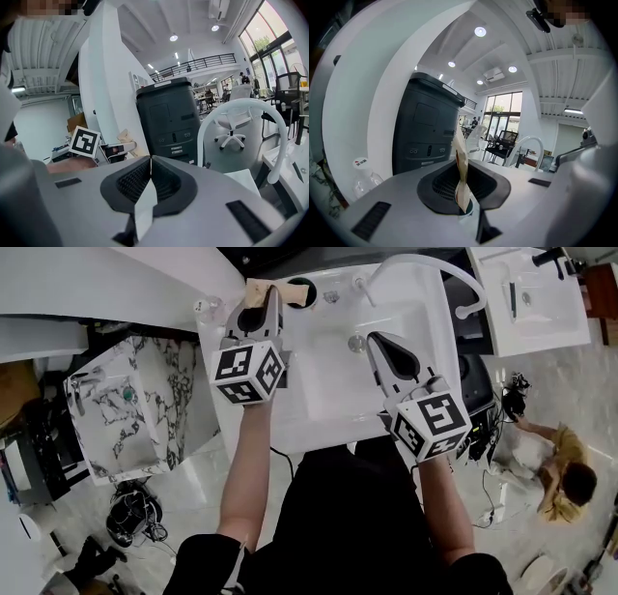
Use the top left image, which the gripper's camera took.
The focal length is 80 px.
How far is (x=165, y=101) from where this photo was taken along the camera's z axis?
0.615m

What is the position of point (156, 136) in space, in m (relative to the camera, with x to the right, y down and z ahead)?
(0.016, 0.118, 0.694)

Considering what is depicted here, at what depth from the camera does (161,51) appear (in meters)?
4.106

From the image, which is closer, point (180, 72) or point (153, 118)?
point (153, 118)

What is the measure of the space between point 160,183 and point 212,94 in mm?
5363

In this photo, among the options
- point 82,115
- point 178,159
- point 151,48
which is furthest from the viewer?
point 151,48

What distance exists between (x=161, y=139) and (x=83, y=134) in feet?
1.949

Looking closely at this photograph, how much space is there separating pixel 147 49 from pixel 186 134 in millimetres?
5914

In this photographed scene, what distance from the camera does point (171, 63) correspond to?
15.859 ft

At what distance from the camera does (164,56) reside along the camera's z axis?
4.443 meters

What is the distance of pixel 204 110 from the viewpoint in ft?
13.011

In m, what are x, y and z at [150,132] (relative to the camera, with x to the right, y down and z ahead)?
(-0.034, 0.081, 0.694)

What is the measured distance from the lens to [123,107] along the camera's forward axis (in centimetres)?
48.8

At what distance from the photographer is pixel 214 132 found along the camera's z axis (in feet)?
5.263

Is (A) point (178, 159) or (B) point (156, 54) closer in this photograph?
(A) point (178, 159)

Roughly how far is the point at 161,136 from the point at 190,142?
269mm

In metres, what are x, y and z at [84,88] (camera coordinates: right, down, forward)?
(-1.121, -0.544, 0.942)

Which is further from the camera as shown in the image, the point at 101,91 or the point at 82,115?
the point at 82,115

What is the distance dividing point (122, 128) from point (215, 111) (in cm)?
44.9

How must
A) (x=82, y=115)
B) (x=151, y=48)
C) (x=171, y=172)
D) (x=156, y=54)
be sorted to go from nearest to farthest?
(x=171, y=172), (x=82, y=115), (x=151, y=48), (x=156, y=54)

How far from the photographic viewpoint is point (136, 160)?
97 mm

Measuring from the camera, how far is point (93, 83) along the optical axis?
41.4 cm

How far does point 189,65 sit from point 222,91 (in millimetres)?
2889
